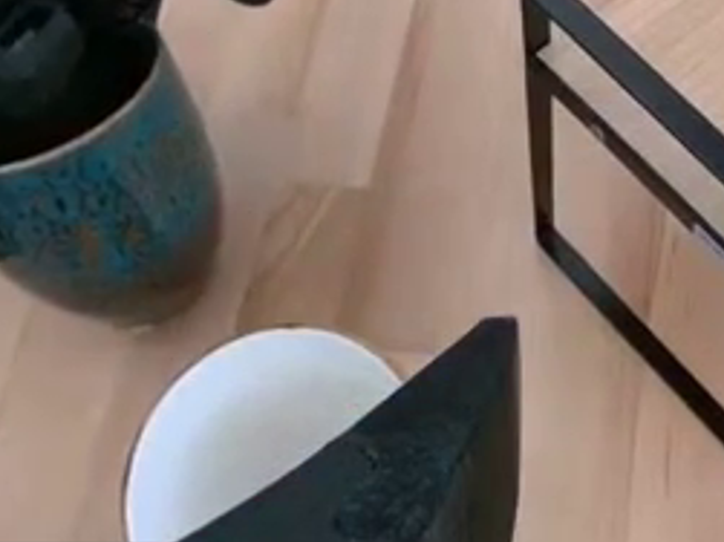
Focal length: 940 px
[request] Find the real distance, not the image one, between the spot at pixel <188, 503> and the spot at pixel <503, 312>. Roughly is fine. Tell me briefly.
[reply] 0.18m
[request] Estimate the distance that separates the spot at pixel <474, 47> and the spot at pixel <12, 384>. Roughly is fine. Tell me briefly.
[reply] Close to 0.27m.
[request] I want to know how far the spot at pixel <217, 448> is from the camera. Roughly is fine. Tell me briefly.
[reply] That's 0.30m.
[request] Say the depth of the spot at pixel <12, 384>. Roughly is fine. Tell me briefly.
[reply] Maybe 0.46m.
[request] What's the depth to the spot at pixel <460, 315>? Roughly is fine. Tell me briefly.
[reply] About 0.43m.
[request] By how much does the camera's distance to the spot at pixel <474, 47> exceed its distance to the spot at pixel <188, 503>? Roughly is fine. Tell me briefly.
[reply] by 0.18m
[request] what is distance of the spot at pixel <503, 312> to the camera
Roughly is fine. Tell me briefly.
[reply] It's roughly 0.43m from the lens.
